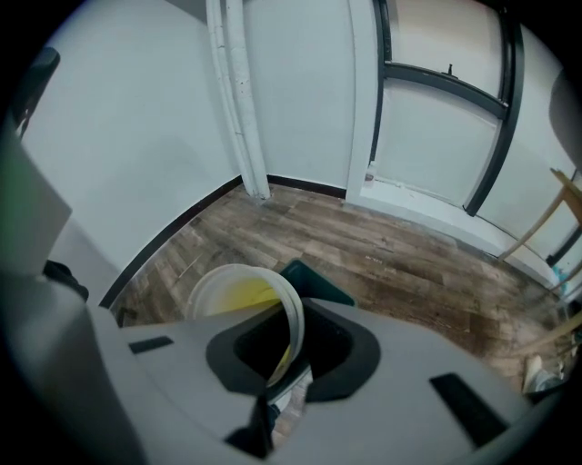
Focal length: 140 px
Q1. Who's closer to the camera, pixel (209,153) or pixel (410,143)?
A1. pixel (410,143)

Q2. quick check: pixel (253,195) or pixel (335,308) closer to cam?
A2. pixel (335,308)

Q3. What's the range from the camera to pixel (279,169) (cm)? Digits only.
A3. 105.6

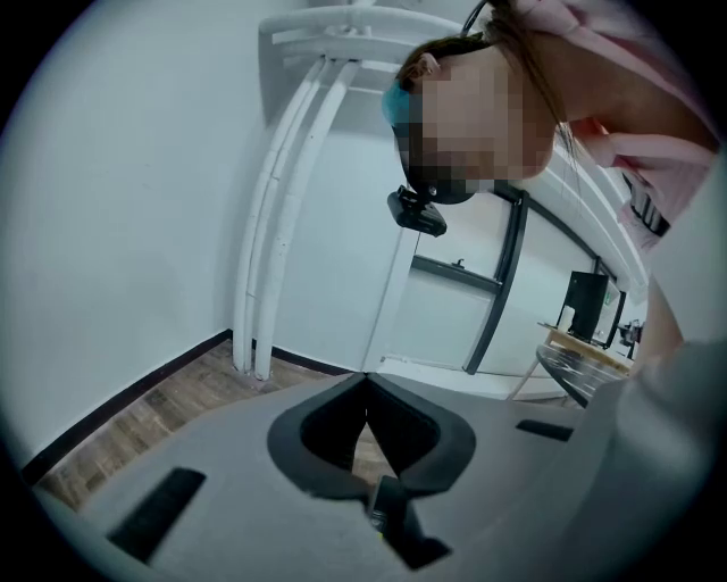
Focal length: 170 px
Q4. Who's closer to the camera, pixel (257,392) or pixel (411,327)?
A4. pixel (257,392)

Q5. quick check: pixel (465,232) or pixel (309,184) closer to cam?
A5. pixel (309,184)

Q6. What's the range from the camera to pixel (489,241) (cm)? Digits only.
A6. 118.5

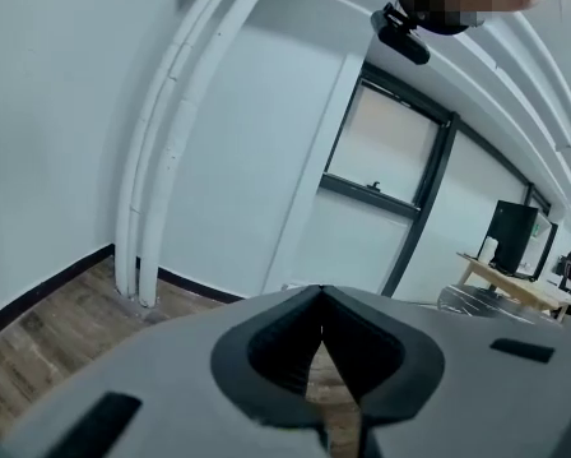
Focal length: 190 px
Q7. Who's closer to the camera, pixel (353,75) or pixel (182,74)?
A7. pixel (182,74)

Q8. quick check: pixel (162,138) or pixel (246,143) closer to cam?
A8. pixel (162,138)

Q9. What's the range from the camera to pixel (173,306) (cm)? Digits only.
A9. 99.6

